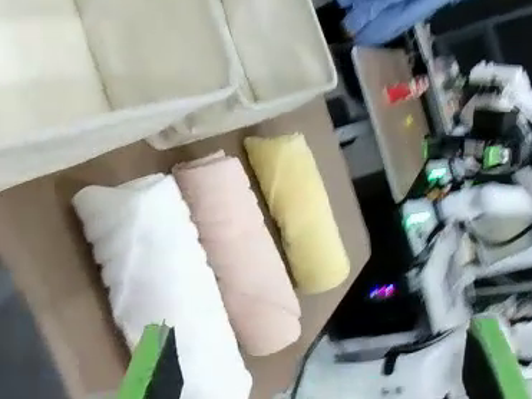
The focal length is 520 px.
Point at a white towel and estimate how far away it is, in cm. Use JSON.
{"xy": [158, 274], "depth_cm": 37.1}
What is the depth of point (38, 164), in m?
0.285
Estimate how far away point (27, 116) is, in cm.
35.8
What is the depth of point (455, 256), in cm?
260.5
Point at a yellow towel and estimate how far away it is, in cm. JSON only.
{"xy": [281, 160], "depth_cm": 64.6}
